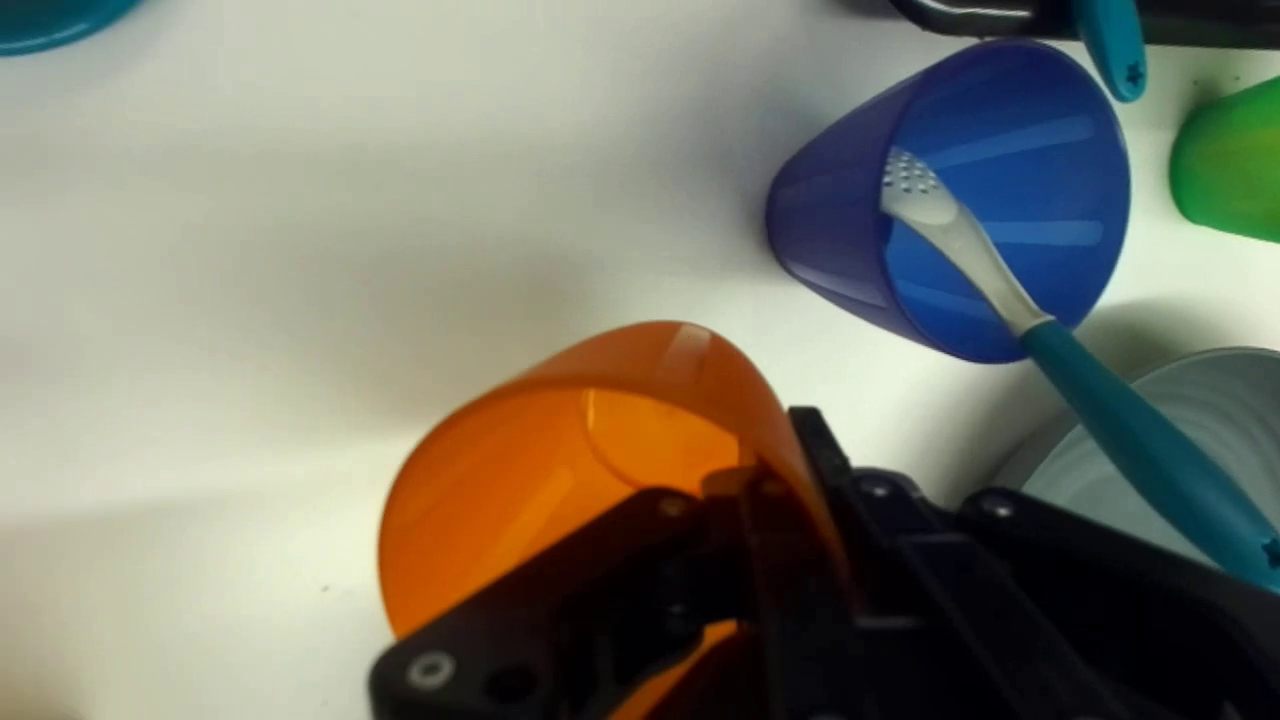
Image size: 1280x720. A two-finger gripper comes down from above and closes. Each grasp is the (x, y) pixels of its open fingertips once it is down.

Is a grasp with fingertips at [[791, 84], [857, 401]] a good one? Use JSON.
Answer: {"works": false, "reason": "slips"}

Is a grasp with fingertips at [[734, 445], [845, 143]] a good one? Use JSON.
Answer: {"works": false, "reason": "finger_hits_object"}

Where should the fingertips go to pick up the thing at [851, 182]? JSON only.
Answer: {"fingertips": [[929, 371], [940, 49]]}

